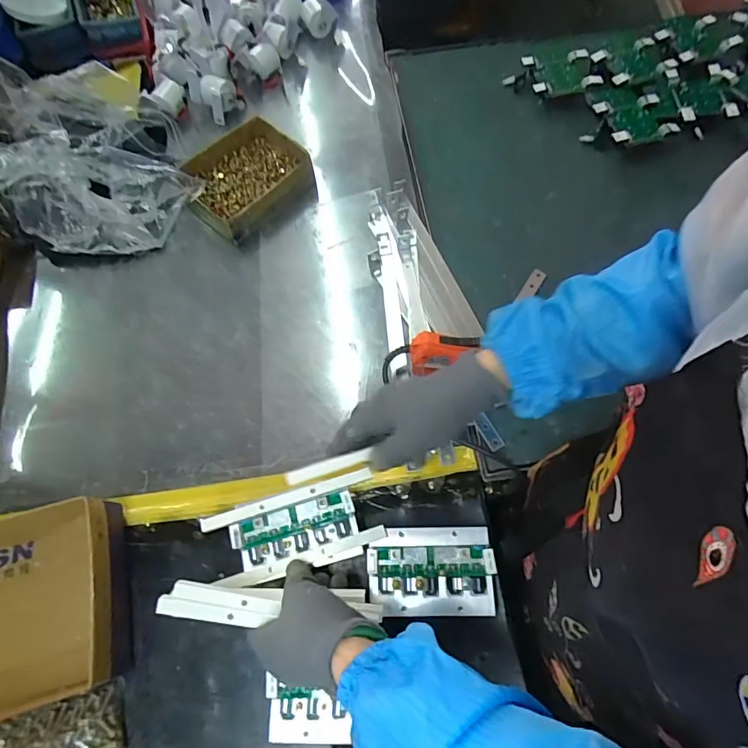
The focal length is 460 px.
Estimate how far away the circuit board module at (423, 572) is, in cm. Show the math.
Endpoints: (366, 572), (496, 572)
Physical span ≈ 12.6 cm
Span in the image = 496 - 366 = 130 px
Depth = focal length × physical span / span in the image = 460 × 12.6 / 130 = 44.6 cm
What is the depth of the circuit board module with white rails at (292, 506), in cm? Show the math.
Endpoints: (215, 583), (385, 533)
Physical span ≈ 18.1 cm
Span in the image = √((385 - 215)² + (583 - 533)²) = 177 px
Depth = focal length × physical span / span in the image = 460 × 18.1 / 177 = 47.0 cm
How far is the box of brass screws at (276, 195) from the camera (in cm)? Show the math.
Endpoints: (195, 214), (299, 143)
Physical span ≈ 18.8 cm
Span in the image = √((299 - 195)² + (214 - 143)²) = 126 px
Depth = focal length × physical span / span in the image = 460 × 18.8 / 126 = 68.6 cm
